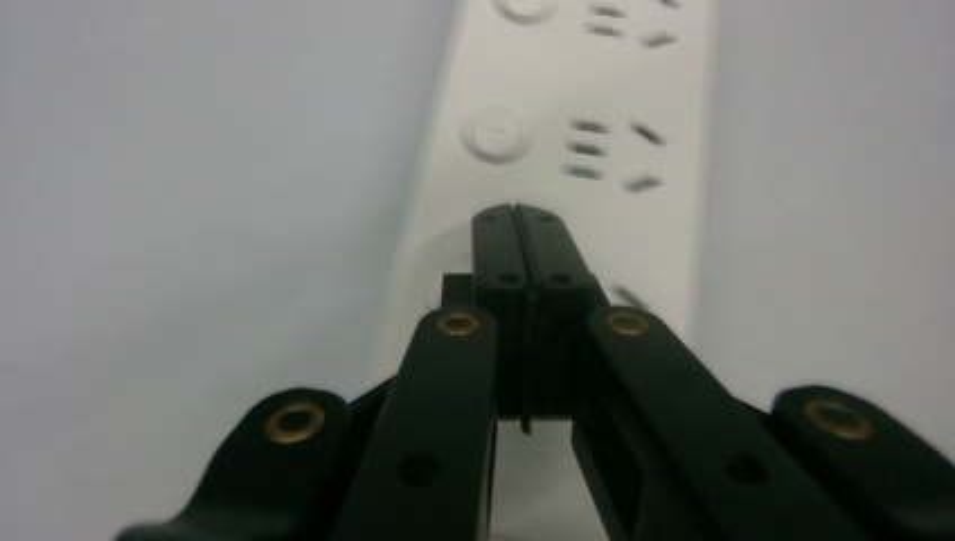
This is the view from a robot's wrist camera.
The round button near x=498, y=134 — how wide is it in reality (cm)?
1.7 centimetres
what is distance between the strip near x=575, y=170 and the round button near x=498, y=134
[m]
0.024 metres
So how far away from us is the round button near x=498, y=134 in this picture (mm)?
130 millimetres
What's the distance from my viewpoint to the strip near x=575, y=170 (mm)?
120 millimetres
